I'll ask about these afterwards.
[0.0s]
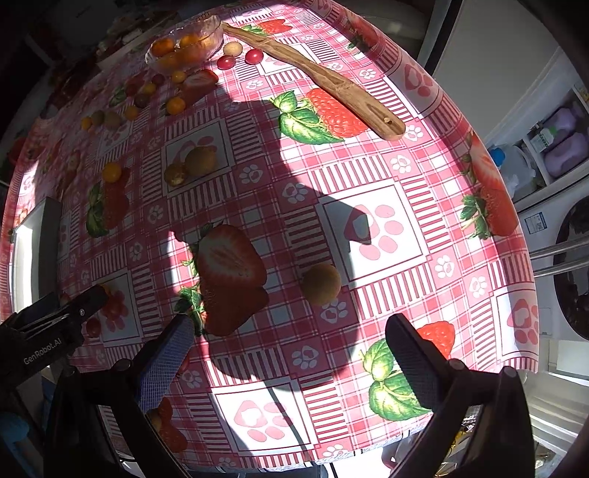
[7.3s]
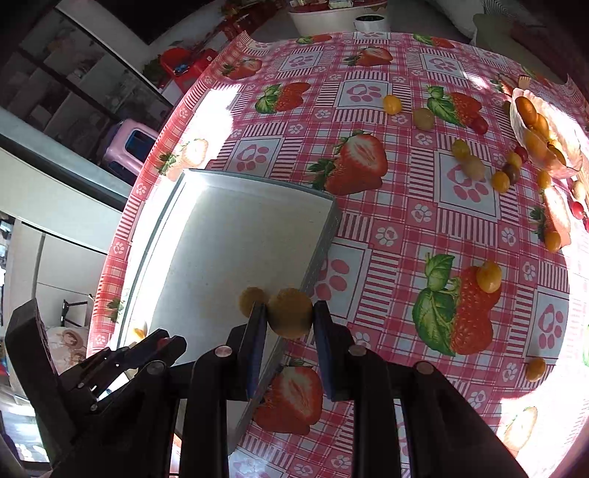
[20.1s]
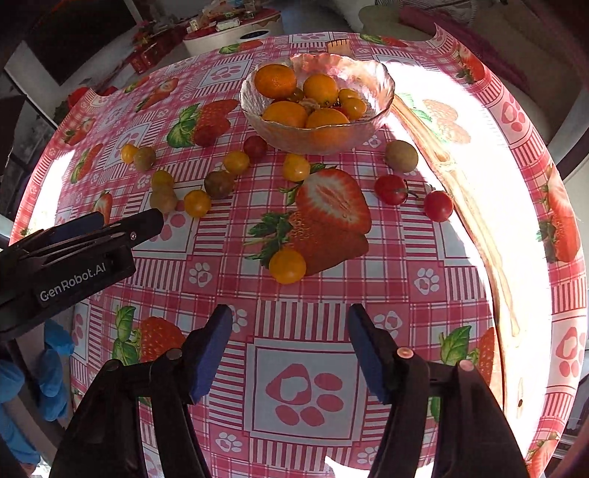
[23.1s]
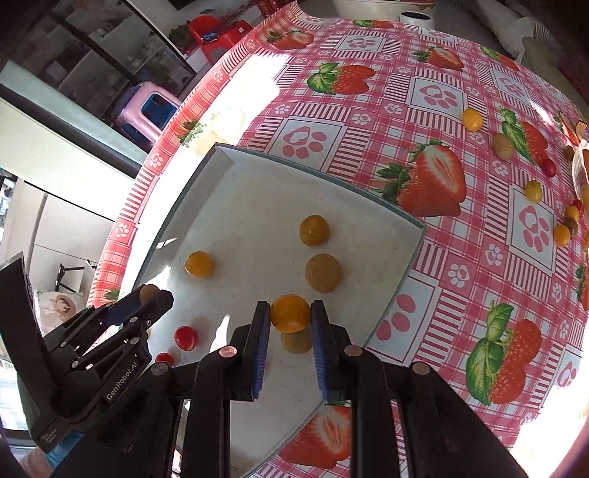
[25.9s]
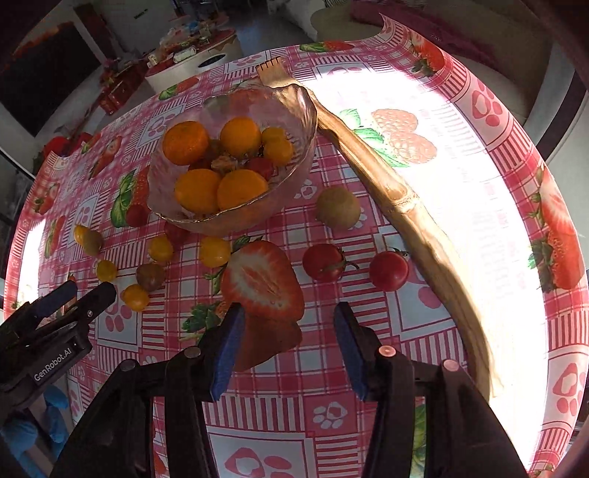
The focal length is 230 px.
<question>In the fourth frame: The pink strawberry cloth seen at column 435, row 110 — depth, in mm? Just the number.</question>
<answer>181</answer>
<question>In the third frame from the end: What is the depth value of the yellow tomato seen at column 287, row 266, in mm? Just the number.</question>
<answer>129</answer>
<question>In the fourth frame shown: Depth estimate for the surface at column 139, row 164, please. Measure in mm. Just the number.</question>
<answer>1060</answer>
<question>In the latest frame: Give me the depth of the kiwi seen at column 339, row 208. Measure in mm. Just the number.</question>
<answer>128</answer>
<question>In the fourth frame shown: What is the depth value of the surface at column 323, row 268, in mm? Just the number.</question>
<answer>150</answer>
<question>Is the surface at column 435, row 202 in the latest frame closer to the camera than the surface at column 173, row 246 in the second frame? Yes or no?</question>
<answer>yes</answer>
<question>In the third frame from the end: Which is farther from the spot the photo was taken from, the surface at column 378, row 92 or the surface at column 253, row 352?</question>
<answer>surface at column 378, row 92</answer>
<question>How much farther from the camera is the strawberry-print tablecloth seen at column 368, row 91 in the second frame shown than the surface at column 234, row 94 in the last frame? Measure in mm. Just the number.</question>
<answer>92</answer>
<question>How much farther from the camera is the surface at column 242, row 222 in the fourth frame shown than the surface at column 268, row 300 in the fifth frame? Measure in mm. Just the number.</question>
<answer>75</answer>
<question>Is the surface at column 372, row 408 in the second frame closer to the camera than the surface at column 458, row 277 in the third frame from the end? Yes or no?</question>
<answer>yes</answer>
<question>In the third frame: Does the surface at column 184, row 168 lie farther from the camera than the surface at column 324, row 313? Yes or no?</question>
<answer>yes</answer>
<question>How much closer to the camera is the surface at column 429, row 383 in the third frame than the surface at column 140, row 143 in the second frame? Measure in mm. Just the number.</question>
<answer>1129</answer>
